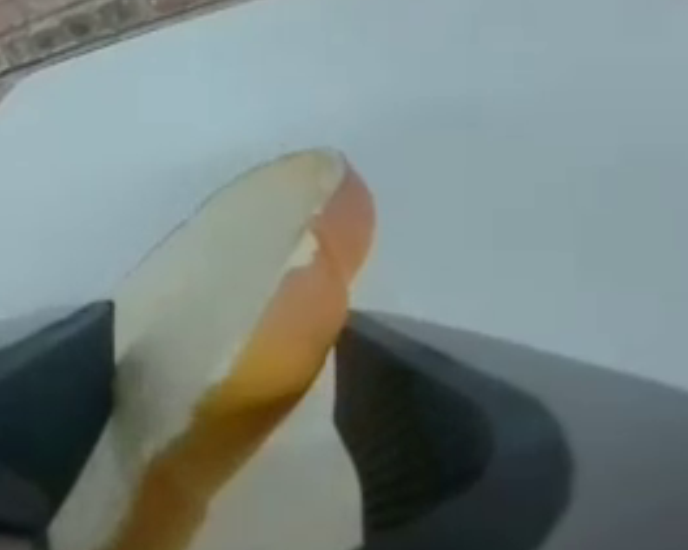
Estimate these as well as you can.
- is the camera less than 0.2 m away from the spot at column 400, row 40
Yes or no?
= No.
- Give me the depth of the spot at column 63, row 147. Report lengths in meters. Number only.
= 0.274
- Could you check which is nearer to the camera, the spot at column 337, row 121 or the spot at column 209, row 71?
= spot at column 337, row 121
